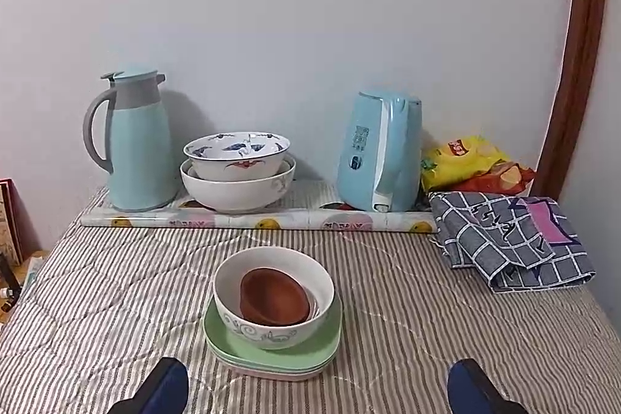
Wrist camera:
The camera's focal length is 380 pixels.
**Question:** For someone standing in front of the camera and facing it, is the yellow snack bag at (471, 165) to their right or left?
**Answer:** left

**Question:** Which image half, right or left, should the arm drop a lid in so it shares a side with the part of the yellow snack bag at (471, 165)?
**Answer:** right

**Question:** To centre the folded checked cloth at (511, 241) in a zoomed-in view, which direction should the view window pan, right or left?
**Answer:** right

**Question:** To spot the folded checked cloth at (511, 241) near the beginning of an edge-to-edge sweep of the photo, should the sweep begin at the right or left edge?
**Answer:** right

**Question:** If this photo were printed mirror-reversed across a two-page spread, which page would the pale blue thermos jug at (138, 140) be on, left or right?
**Answer:** right

